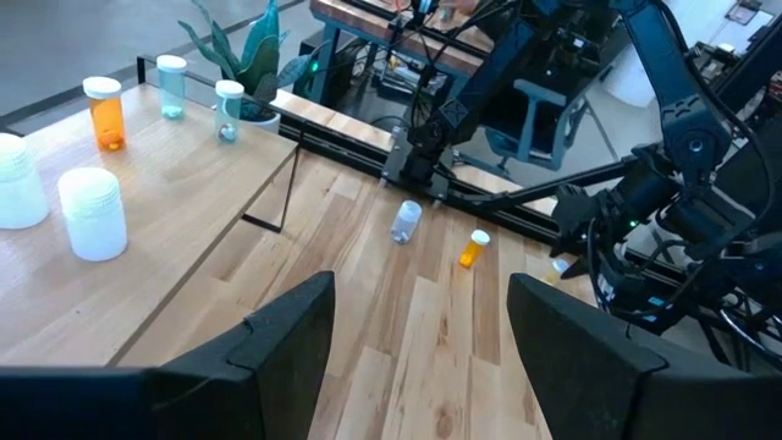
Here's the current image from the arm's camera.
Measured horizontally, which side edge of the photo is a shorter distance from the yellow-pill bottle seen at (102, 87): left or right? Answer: Left.
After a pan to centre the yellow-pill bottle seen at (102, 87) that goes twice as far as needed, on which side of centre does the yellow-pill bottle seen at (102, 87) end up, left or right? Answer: Right.
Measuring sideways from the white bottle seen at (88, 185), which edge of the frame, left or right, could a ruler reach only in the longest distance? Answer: Right.
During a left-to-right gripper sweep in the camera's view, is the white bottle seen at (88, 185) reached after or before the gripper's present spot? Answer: Before.
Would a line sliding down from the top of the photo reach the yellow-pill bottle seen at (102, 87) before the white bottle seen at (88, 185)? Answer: Yes.
